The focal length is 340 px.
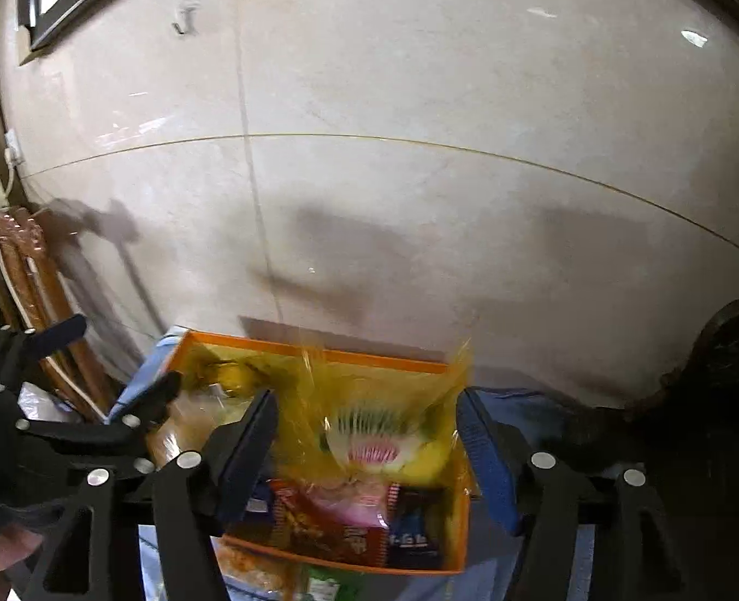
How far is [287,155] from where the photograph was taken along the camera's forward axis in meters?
0.273

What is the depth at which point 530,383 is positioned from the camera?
0.389 metres

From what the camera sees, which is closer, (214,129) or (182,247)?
(214,129)

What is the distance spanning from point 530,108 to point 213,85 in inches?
10.54

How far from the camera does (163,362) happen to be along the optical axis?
46.7 centimetres

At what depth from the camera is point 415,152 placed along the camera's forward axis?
24.4cm

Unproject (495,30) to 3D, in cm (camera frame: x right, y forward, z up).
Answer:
(8.6, 16.3, 18.6)

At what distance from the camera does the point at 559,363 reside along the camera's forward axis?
1.157ft

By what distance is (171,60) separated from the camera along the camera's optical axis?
0.219m

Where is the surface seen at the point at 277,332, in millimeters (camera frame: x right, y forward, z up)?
(-127, 452, -44)

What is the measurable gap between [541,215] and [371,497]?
0.926 feet

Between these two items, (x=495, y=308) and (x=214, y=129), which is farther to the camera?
(x=495, y=308)

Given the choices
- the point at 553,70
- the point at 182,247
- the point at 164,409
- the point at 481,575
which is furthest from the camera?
the point at 182,247

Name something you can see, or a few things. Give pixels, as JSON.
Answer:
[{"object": "yellow bag", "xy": [383, 427]}]

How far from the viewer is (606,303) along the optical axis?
28.1cm

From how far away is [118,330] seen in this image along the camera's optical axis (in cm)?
65.2

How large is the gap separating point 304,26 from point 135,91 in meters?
0.213

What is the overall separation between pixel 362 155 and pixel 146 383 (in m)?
0.464
